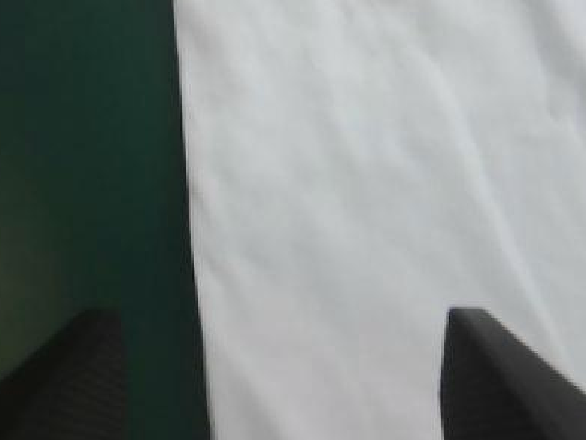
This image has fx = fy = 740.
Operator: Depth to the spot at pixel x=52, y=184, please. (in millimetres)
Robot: 210 mm
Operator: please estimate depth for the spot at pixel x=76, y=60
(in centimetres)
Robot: 20.7 cm
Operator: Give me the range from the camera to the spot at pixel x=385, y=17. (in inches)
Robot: 8.3 in
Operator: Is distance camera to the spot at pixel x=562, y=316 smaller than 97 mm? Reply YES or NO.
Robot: NO
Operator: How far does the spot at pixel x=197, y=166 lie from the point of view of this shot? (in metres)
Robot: 0.212 m
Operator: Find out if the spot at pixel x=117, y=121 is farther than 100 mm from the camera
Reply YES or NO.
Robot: YES
